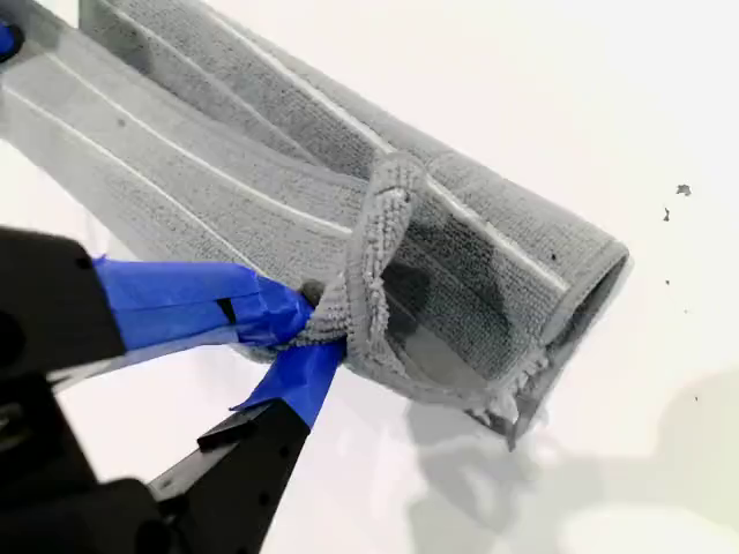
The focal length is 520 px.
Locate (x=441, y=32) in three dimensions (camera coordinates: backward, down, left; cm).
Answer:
(-20.3, -9.4, -2.6)

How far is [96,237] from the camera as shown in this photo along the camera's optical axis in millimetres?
338

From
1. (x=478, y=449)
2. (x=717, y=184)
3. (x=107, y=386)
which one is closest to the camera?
(x=717, y=184)

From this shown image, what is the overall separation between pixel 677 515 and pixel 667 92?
0.136 meters

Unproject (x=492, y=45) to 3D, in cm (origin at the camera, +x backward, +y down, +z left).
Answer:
(-19.3, -8.5, -4.4)

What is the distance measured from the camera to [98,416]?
32.5 cm

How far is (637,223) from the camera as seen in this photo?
171 mm

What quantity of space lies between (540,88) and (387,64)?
0.216 feet

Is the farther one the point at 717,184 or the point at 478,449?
the point at 478,449

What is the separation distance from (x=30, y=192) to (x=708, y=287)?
1.389 feet

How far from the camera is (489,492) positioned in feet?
0.671

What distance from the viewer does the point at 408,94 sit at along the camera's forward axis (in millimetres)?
213

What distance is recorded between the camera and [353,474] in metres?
0.237

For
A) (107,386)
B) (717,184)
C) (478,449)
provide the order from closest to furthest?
(717,184) < (478,449) < (107,386)

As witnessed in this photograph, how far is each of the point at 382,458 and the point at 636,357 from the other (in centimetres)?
11.3

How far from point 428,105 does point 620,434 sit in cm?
14.0

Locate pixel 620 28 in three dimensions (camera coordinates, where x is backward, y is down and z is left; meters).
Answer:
(-0.170, -0.081, -0.080)

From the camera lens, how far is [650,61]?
0.546 ft

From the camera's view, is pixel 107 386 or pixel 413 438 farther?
pixel 107 386

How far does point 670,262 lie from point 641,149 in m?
0.038

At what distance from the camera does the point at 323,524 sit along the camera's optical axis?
0.248m

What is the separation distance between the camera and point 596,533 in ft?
0.604

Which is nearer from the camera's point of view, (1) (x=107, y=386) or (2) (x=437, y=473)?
(2) (x=437, y=473)
